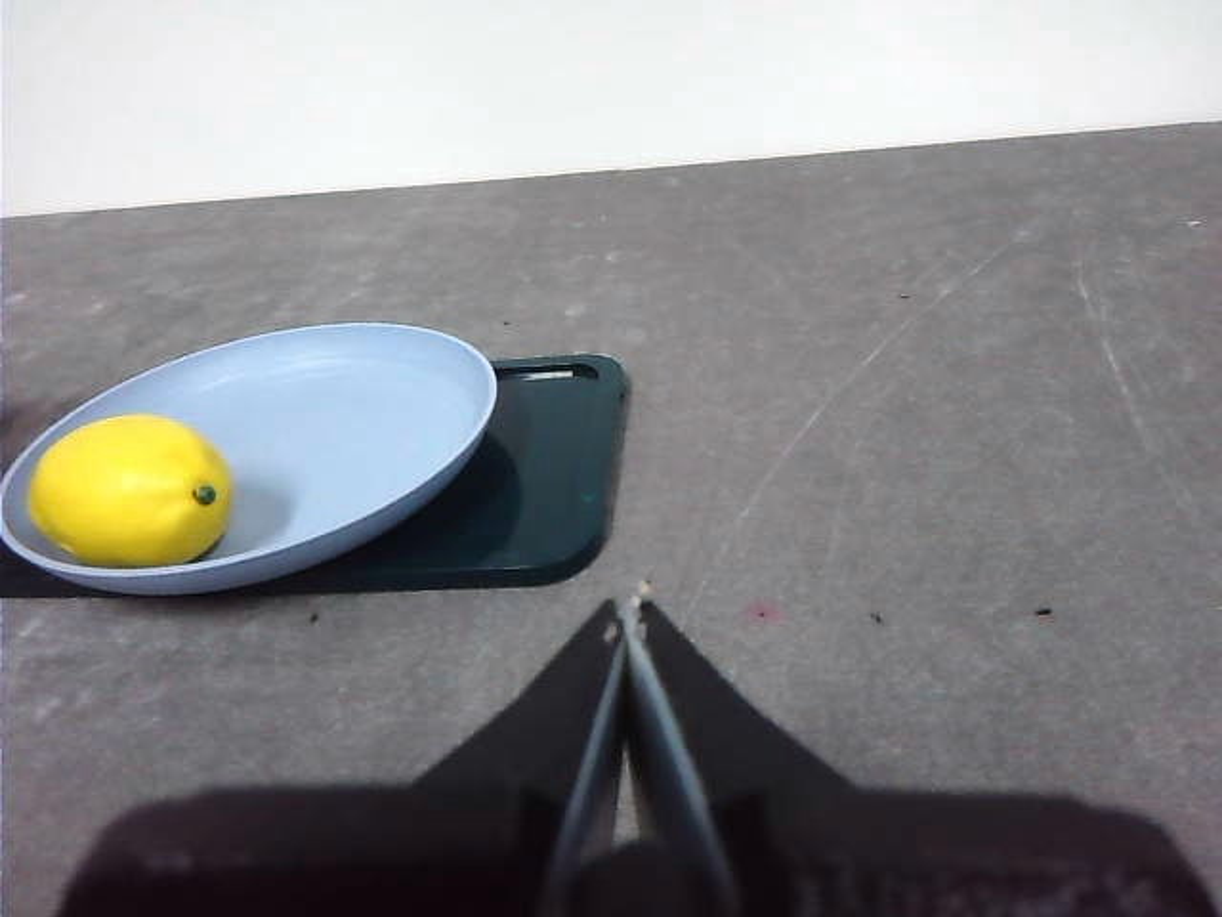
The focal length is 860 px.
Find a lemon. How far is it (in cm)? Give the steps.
Pixel: (128, 491)
Edges: (129, 415), (129, 566)
Apparent size = 566 − 415 = 151 px
Real size ≈ 5.6 cm
Depth = focal length × real size ÷ apparent size = 860 × 5.6 ÷ 151 = 31.9 cm
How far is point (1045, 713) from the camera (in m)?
0.249
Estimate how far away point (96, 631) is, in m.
0.315
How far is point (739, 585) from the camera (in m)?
0.304
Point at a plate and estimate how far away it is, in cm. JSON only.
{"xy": [340, 425], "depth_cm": 40.2}
